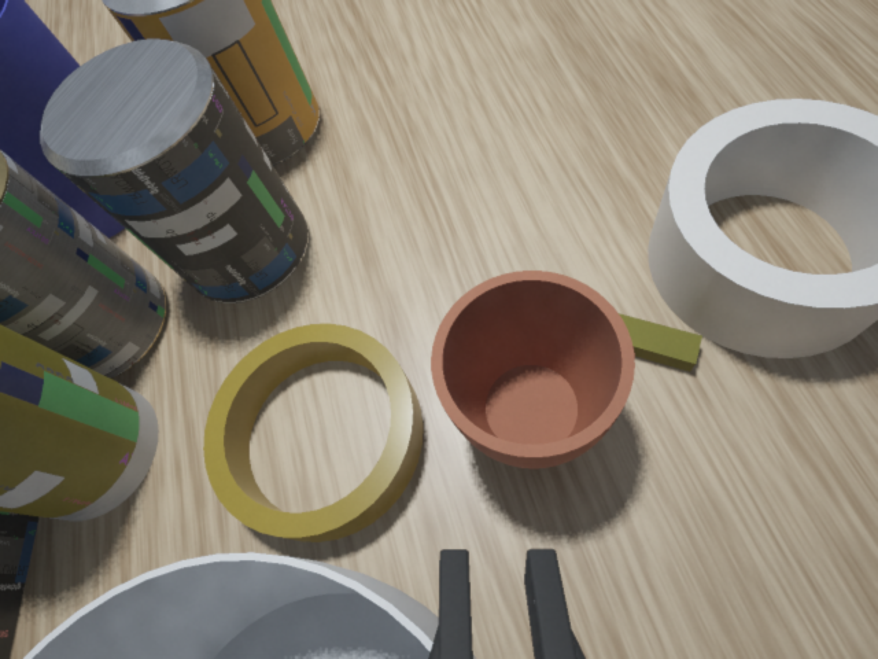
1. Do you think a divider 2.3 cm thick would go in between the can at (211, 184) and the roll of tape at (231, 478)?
yes
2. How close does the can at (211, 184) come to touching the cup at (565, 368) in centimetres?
11.3
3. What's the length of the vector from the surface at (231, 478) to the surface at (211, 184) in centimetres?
12.4
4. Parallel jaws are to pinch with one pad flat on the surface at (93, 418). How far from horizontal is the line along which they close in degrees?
0
